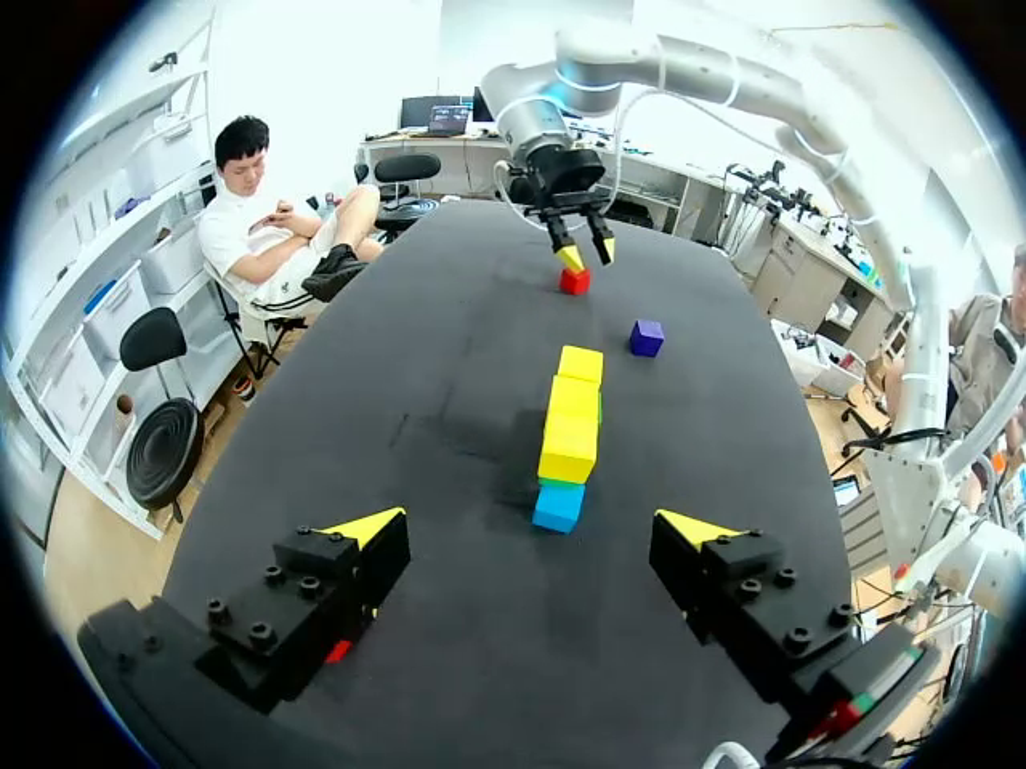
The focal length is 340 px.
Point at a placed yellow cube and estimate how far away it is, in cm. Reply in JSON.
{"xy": [574, 396], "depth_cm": 21.7}
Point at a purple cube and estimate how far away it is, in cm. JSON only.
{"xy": [646, 337], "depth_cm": 36.5}
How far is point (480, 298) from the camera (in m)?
0.430
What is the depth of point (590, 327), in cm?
41.0
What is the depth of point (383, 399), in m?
0.308
